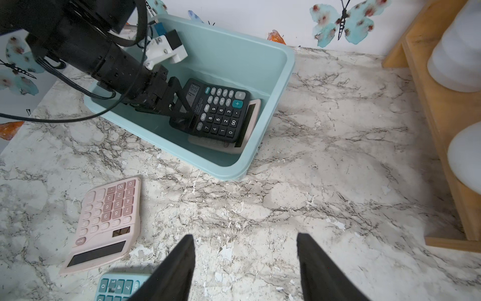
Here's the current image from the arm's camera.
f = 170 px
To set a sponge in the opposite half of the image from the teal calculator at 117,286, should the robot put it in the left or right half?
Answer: right
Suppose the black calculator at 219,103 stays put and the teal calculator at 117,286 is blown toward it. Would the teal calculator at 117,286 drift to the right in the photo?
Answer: yes
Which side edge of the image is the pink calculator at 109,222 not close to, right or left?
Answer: right
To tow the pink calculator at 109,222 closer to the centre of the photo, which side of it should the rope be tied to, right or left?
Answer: right
